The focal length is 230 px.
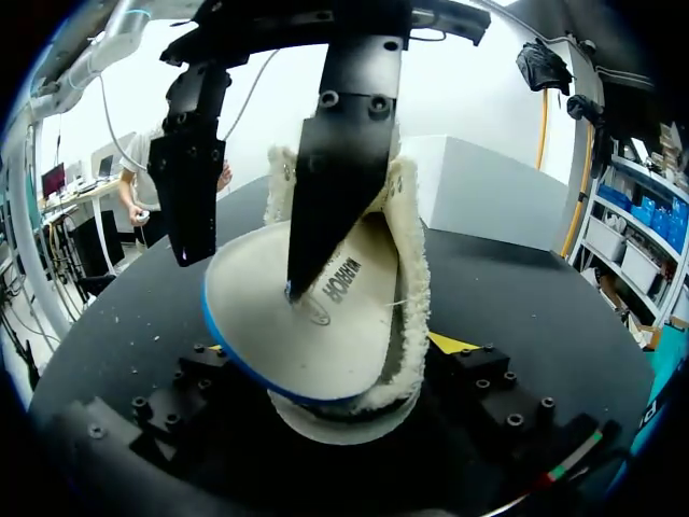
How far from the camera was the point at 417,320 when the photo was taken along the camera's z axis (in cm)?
8.5

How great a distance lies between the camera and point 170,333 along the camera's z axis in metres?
0.111

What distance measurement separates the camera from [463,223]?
31.2cm

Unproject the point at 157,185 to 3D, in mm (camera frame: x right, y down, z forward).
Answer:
(-73, -28, 62)

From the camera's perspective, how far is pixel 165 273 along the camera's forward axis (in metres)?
0.165

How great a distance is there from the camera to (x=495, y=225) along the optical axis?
1.010ft

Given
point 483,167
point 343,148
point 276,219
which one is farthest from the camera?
point 483,167

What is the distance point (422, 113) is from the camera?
1.162 m

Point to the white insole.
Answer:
(312,323)

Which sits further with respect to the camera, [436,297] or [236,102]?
[236,102]

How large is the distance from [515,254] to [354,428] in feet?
1.116

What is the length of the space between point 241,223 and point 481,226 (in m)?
0.356

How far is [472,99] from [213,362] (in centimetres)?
172.6

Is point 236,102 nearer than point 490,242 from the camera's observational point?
No

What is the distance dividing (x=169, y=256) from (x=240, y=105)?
1437 mm

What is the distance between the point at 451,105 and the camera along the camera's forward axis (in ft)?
3.638

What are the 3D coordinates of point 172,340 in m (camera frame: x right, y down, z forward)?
(-0.110, 0.054, 0.106)

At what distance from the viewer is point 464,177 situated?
0.278m
